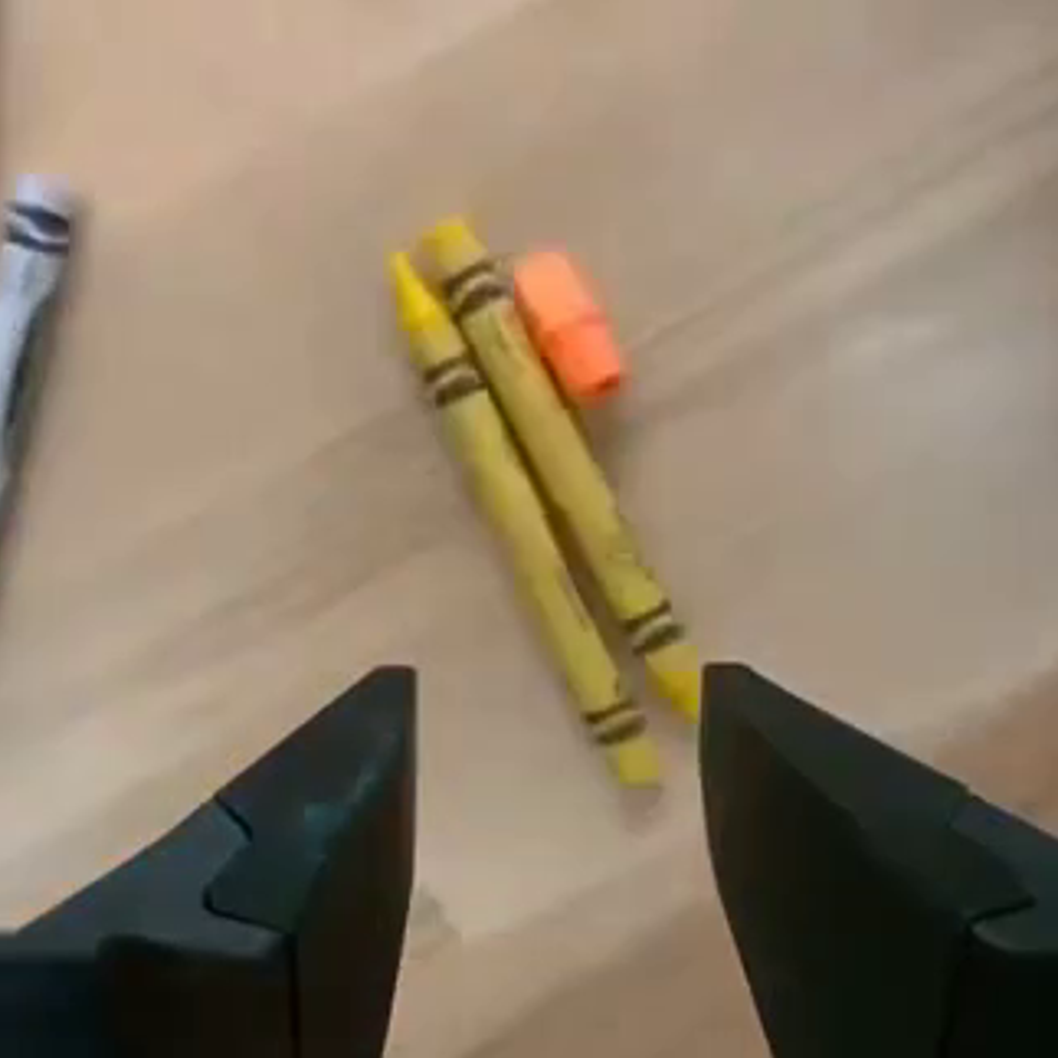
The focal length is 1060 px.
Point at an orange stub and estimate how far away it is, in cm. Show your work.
Pixel: (568, 325)
Edge pixels: (534, 253), (606, 396)
Size in the image = sqrt((606 - 534)^2 + (396 - 253)^2) = 160 px
Real size: about 2.6 cm
Distance from the camera = focal length * real size / size in the image = 1060 * 2.6 / 160 = 17.2 cm
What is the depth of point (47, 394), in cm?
17.7
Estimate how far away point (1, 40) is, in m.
0.171
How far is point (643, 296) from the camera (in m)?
0.174
